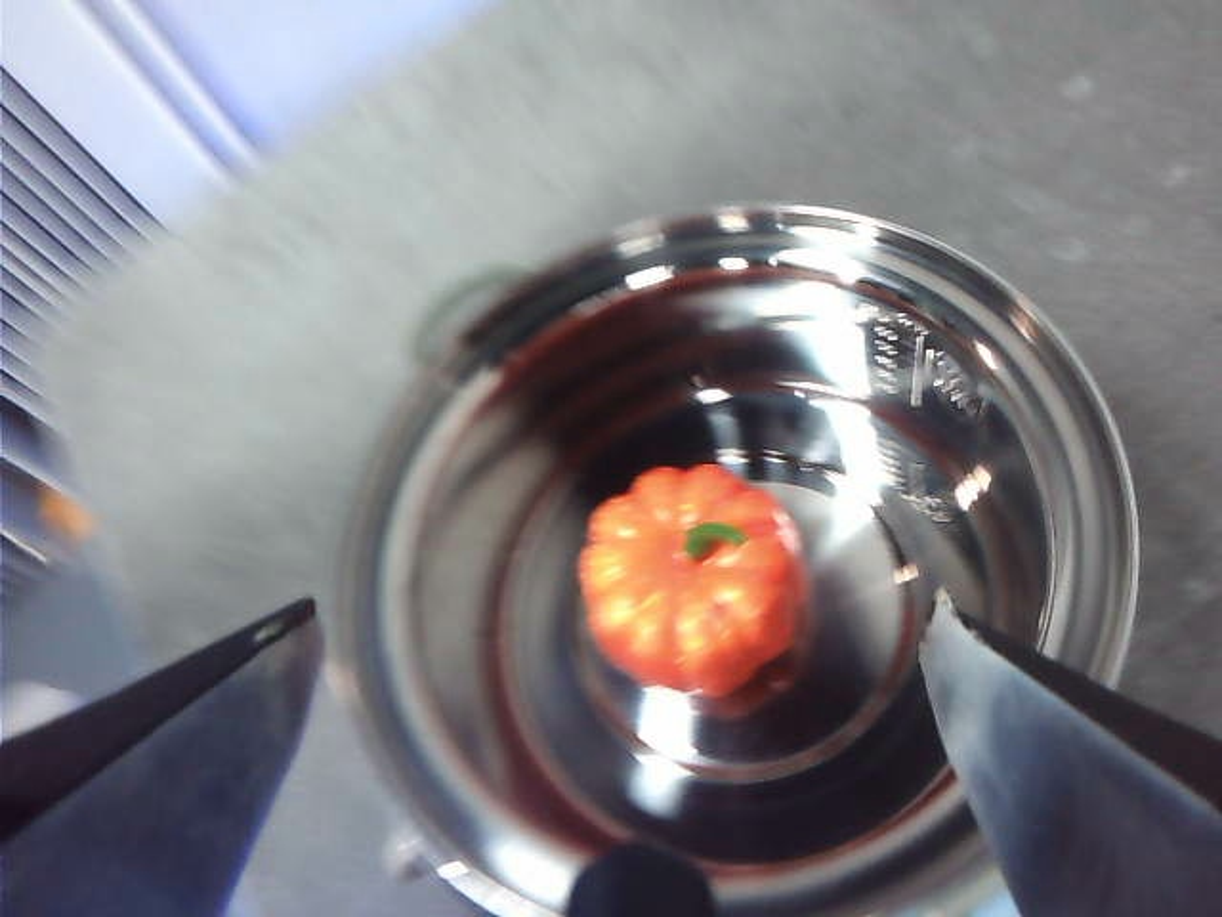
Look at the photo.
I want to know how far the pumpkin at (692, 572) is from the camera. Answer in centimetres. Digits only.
28.6
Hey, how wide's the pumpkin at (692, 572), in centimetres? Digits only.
7.9
